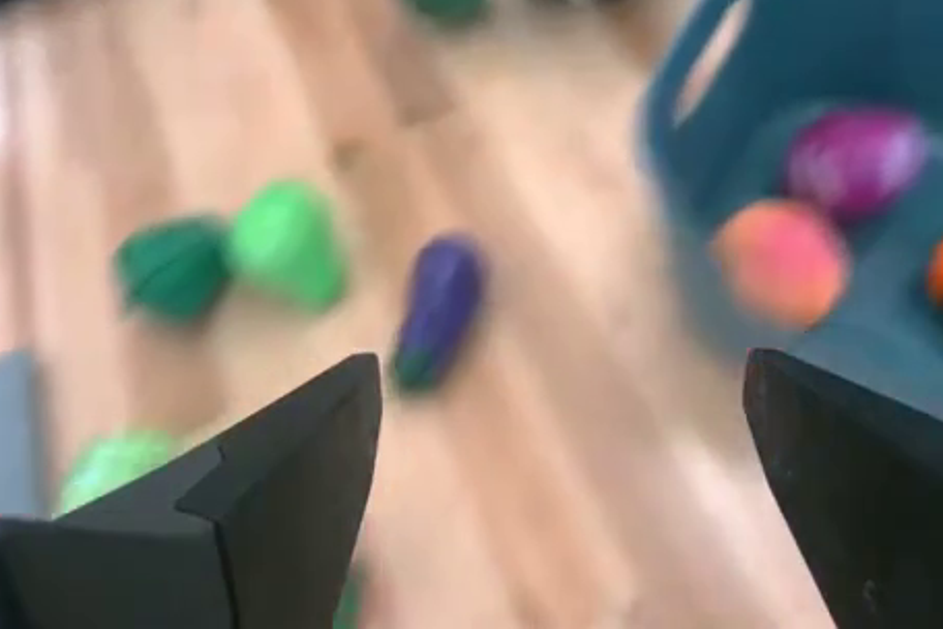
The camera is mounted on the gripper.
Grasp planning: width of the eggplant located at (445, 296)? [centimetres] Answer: around 2.9 centimetres
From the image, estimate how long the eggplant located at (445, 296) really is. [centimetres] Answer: around 7.1 centimetres
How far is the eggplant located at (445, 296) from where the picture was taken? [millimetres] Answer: around 293 millimetres
